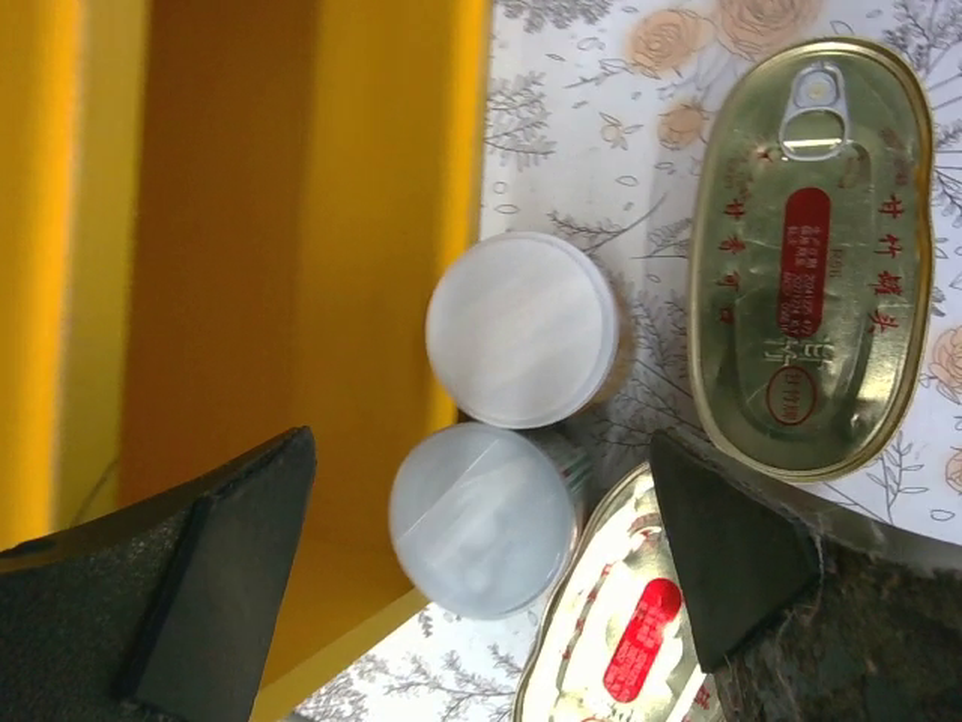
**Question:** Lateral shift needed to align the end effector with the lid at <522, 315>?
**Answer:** 1.2 centimetres to the right

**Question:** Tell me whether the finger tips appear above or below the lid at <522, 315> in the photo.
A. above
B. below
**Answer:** B

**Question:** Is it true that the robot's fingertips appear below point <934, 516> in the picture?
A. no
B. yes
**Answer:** A

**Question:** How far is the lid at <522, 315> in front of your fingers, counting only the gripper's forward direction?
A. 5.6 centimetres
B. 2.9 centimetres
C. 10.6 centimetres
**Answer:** A

